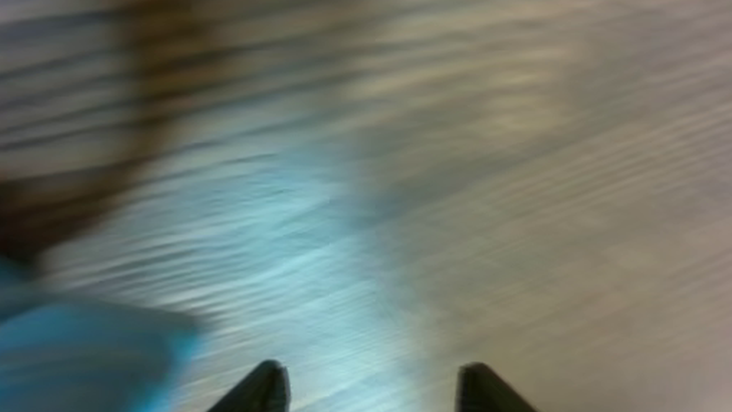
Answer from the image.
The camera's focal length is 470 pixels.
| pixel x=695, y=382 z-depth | 264mm |
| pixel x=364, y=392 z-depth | 201mm |
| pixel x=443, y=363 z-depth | 202mm |
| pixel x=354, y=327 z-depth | 178mm |
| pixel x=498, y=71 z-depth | 134mm |
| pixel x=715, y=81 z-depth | 152mm |
